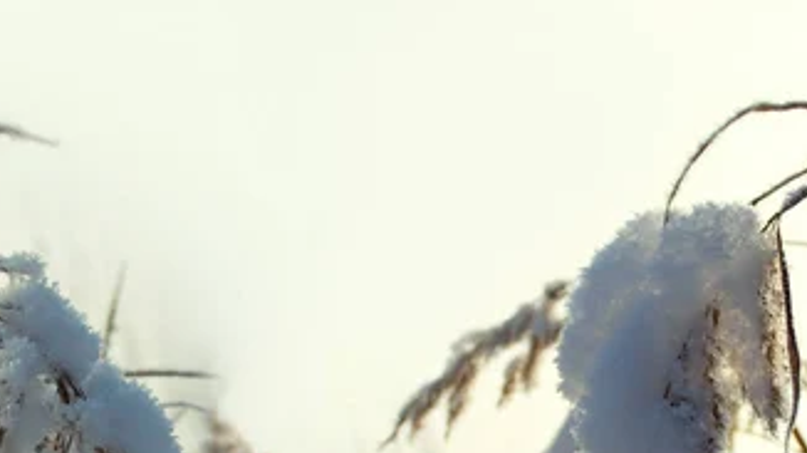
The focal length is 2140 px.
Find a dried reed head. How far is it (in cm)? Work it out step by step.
Position in the image: (481, 352)
Edges: (389, 439), (568, 288)
Size in the image = √((568 - 389)² + (439 - 288)²) = 234 px
Physical size ≈ 11.0 cm
Depth = focal length × physical size / size in the image = 2140 × 11.0 / 234 = 100.6 cm
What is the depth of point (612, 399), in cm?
59.0
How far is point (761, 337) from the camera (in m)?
0.582
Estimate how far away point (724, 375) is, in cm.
58.7
